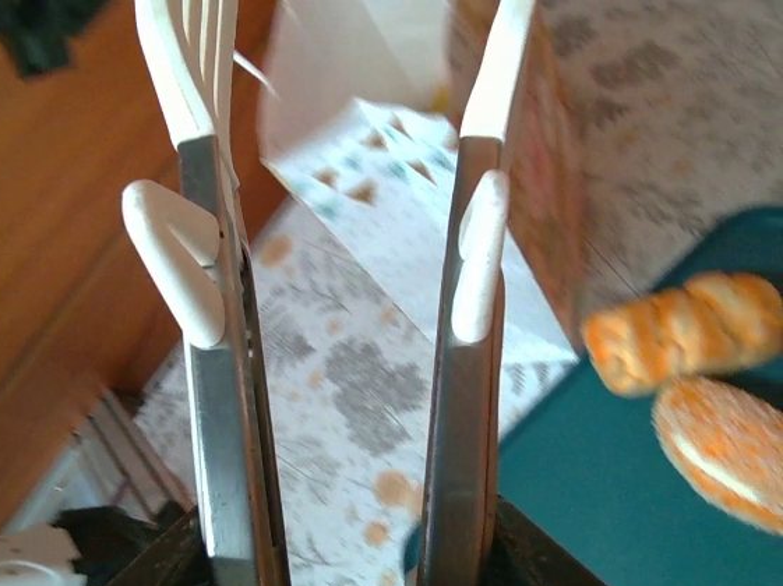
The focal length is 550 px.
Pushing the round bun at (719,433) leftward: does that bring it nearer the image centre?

yes

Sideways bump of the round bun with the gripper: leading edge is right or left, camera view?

right

